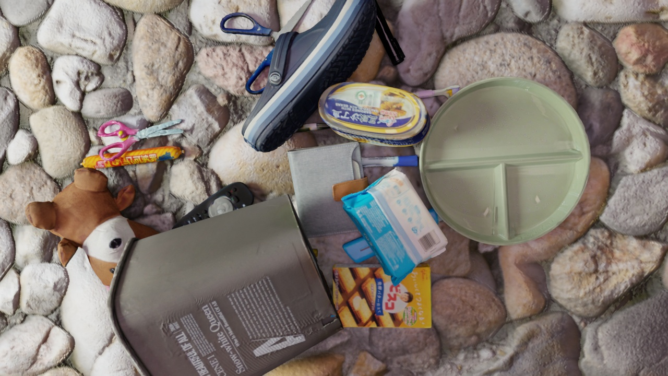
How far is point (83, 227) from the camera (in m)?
0.621
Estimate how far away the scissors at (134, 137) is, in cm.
71.4
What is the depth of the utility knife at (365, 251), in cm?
68.7
